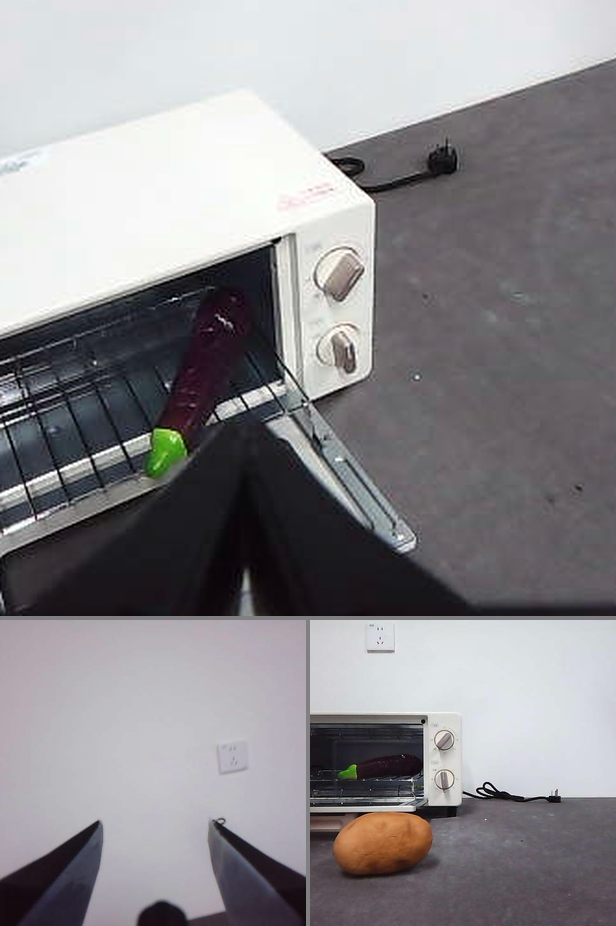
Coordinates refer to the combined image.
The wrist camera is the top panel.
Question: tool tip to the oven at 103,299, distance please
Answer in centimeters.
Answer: 40.8

